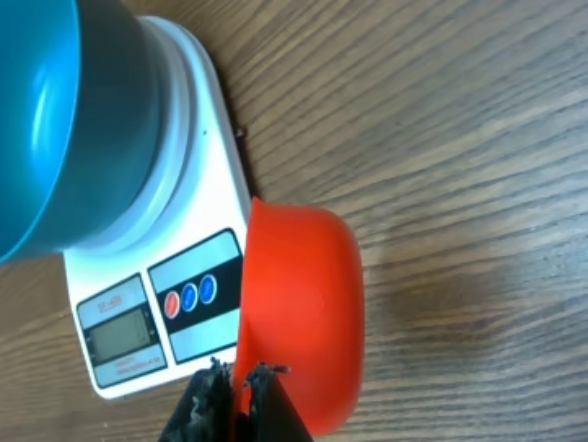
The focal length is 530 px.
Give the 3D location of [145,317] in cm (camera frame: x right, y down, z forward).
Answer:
(-8.5, 5.4, 29.6)

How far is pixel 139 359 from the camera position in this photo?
11.87 inches

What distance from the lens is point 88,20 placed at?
212 millimetres

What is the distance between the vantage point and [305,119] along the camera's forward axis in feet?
0.879

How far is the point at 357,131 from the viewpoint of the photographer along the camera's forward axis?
0.251m

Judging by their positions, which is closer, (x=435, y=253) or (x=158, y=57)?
(x=435, y=253)

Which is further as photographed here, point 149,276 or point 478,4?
point 149,276

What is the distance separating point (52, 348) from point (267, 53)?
0.266 m

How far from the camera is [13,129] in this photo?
1.070 feet

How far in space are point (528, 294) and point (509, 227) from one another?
2.6 cm

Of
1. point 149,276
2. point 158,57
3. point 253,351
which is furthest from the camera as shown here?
point 149,276

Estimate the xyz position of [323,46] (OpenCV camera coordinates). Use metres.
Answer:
(0.014, -0.088, 0.265)

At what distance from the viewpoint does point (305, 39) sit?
0.889 ft

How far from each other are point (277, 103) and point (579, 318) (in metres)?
0.167

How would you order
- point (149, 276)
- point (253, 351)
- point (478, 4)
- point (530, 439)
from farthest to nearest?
point (149, 276) → point (478, 4) → point (530, 439) → point (253, 351)

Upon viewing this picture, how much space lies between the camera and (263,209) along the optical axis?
142 mm

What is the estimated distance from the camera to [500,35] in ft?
0.714

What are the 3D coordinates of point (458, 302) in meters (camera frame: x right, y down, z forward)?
(0.066, 0.033, 0.221)

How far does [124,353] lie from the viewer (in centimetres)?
30.8

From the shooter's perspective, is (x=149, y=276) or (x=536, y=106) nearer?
(x=536, y=106)

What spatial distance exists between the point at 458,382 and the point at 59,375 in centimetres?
28.6

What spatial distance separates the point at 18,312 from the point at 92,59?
284mm

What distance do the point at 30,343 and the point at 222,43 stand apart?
0.904ft
